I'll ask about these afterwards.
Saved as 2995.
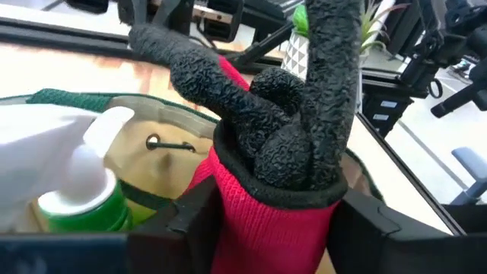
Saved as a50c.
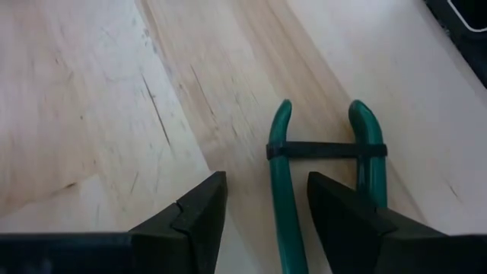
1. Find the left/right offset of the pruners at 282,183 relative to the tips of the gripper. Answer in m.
Maybe 0.004 m to the right.
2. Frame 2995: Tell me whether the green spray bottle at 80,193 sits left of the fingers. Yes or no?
Yes.
